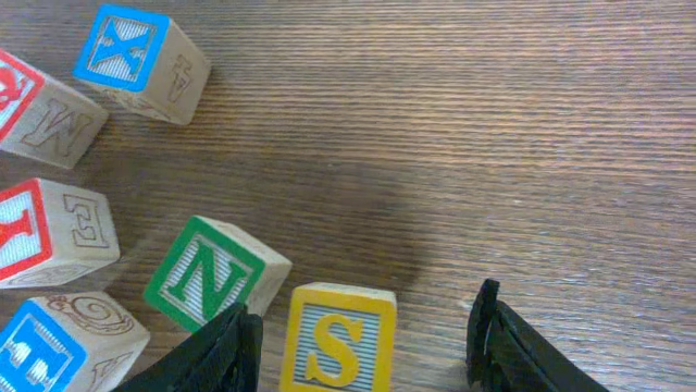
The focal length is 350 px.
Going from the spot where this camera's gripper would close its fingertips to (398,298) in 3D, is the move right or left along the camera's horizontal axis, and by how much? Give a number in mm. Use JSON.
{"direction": "right", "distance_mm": 20}

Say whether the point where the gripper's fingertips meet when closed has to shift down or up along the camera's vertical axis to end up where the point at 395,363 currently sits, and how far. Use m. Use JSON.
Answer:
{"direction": "down", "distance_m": 0.025}

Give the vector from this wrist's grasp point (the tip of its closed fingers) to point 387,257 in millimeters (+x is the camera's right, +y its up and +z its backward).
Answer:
(16, 11, -38)

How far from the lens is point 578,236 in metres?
0.126

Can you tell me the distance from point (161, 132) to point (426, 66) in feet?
0.384

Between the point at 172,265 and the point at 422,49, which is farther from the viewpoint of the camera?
the point at 422,49

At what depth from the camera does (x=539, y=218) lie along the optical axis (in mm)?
129

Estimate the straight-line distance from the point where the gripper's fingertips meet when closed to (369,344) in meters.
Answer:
0.009

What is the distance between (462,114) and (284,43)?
0.083 metres

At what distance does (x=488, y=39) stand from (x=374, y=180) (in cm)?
7.5

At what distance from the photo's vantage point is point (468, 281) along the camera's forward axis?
128 millimetres

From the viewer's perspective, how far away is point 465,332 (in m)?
0.075

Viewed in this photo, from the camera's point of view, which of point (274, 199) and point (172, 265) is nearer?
point (172, 265)

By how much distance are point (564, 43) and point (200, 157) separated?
156 mm

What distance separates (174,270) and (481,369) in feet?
0.294

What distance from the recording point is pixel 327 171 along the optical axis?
0.141m

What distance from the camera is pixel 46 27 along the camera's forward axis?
6.75 inches

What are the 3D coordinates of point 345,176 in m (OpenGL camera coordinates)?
(0.000, 0.007, -0.140)

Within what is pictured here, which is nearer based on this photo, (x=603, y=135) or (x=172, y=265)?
(x=172, y=265)

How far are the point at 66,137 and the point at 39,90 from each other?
0.021m

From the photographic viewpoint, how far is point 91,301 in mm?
126

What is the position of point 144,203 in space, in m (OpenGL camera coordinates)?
(-0.085, -0.004, -0.148)

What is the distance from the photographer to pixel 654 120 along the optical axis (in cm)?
13.0

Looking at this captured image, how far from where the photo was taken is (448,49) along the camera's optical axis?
0.145m

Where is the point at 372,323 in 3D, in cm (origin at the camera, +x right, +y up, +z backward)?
(0.8, -3.6, -9.7)
